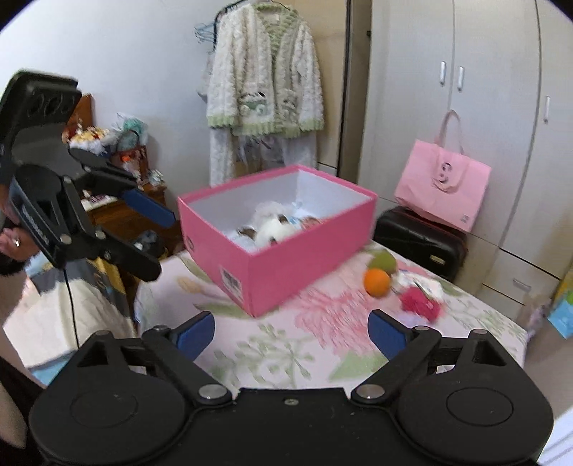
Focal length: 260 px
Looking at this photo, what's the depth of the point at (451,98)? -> 73.3 centimeters
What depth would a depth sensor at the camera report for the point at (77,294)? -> 66.1 centimeters
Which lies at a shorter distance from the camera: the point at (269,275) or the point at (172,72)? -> The point at (269,275)
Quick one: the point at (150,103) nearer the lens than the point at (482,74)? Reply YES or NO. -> NO
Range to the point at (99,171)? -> 18.9 centimeters
